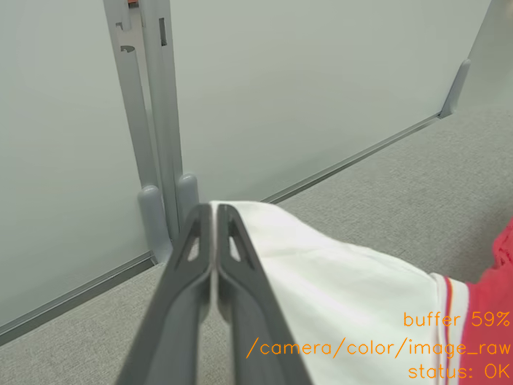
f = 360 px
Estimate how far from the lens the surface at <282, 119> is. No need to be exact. 710 millimetres from the camera.
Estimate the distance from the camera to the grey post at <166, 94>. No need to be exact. That's 516 millimetres.
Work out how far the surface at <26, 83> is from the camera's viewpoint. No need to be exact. Around 386 millimetres.
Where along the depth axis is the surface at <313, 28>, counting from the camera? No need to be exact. Depth: 633 millimetres.
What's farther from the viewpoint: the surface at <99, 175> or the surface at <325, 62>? I'd go with the surface at <325, 62>.
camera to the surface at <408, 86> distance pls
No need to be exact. 957 millimetres from the camera.
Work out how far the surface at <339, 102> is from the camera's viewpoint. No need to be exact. The surface at <339, 102> sits about 805 millimetres away.
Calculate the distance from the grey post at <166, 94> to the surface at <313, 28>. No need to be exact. I'd say 290 millimetres.
